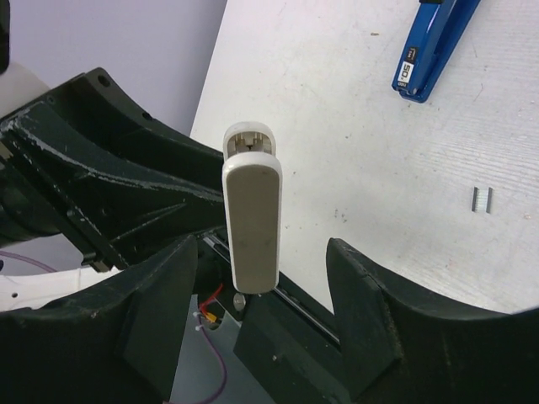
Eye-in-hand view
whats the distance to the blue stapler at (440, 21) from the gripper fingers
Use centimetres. 30.7
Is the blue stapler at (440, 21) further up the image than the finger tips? yes
